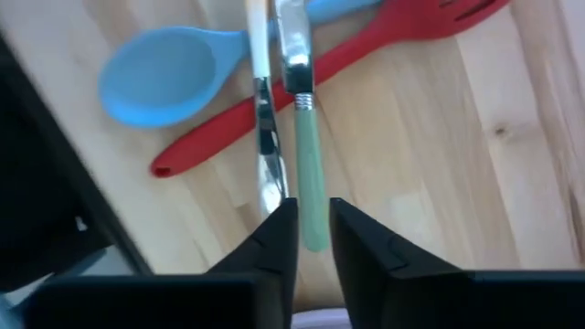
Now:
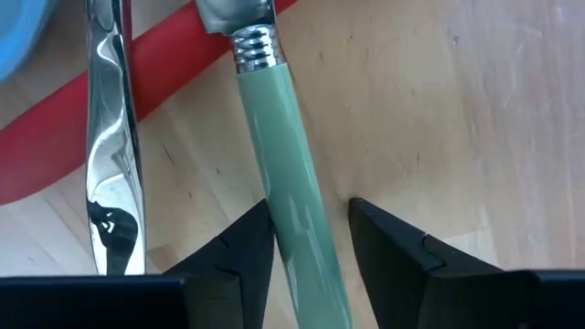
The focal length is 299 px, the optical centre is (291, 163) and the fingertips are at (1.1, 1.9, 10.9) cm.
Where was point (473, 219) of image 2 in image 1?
[417, 184]
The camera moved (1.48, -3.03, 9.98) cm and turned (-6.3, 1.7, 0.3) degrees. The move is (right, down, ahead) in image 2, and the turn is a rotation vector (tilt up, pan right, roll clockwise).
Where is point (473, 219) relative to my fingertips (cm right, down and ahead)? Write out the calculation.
Match in image 1: (417, 184)
Lens distortion: small
With the camera's turn undone = (417, 184) rotated by (6.3, -1.7, -0.3) degrees = (407, 150)
Disparity in y = 150 − 219 = -69 px
Pixels from centre = 150 − 163 = -13 px
Depth = (focal length × move down − pixels from centre × move ahead) / disparity = (299 × (-3.03) − (-13) × 9.98) / (-69) = (-905.97 − (-129.74)) / (-69) = -776.23 / (-69) = 11.2 cm
Right of the camera = (x − centre x) × depth / focal length = (473 − 291) × 11.2 / 299 = 6.8 cm
Down from the camera = (y − centre y) × depth / focal length = (219 − 163) × 11.2 / 299 = 2.1 cm
From the fingertips = (right, down, depth) − fingertips = (6.8, 2.1, 11.2) − (1.1, 1.9, 10.9) = (5.7, 0.2, 0.3) cm
Would closing now pinch that exact spot? no
